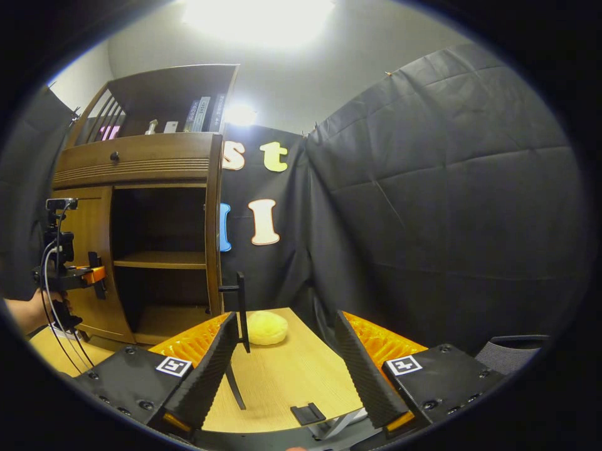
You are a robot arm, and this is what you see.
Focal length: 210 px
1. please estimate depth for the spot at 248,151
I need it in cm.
~130.9 centimeters.
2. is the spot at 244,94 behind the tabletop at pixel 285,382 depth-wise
Yep.
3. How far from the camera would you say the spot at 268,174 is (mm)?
~1366 millimeters.
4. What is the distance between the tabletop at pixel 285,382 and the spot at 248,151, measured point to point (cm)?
~146.6 centimeters.
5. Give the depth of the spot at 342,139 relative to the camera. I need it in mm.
~1022 millimeters.
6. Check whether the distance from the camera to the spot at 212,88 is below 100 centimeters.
Yep.
